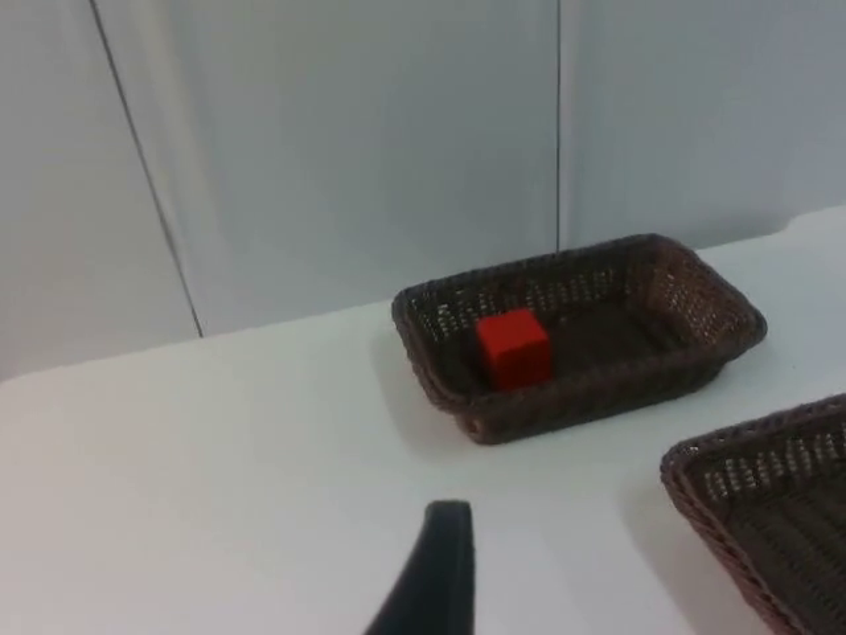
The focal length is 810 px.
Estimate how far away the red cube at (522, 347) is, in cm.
68.7
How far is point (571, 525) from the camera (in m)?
0.607
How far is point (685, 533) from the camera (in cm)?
59.2
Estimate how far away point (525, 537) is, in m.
0.602
